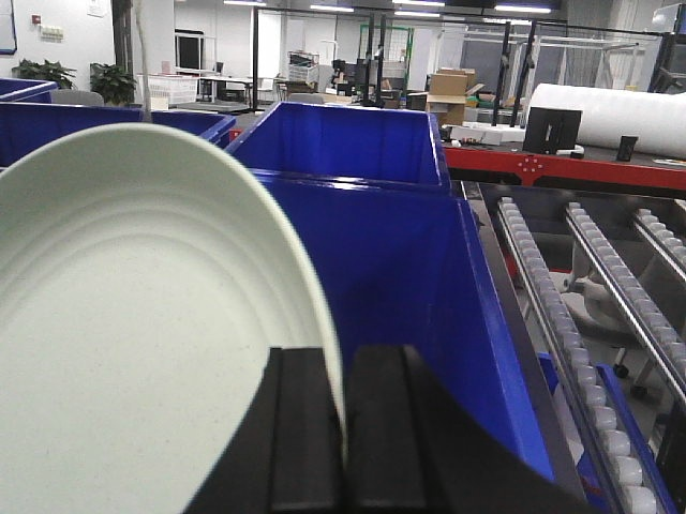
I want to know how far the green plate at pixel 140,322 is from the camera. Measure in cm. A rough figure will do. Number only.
18
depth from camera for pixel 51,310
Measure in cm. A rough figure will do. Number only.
20
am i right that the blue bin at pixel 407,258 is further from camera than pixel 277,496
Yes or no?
yes
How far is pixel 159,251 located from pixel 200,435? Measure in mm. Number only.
63
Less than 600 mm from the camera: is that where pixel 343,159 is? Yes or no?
no
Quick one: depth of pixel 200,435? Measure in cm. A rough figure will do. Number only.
17
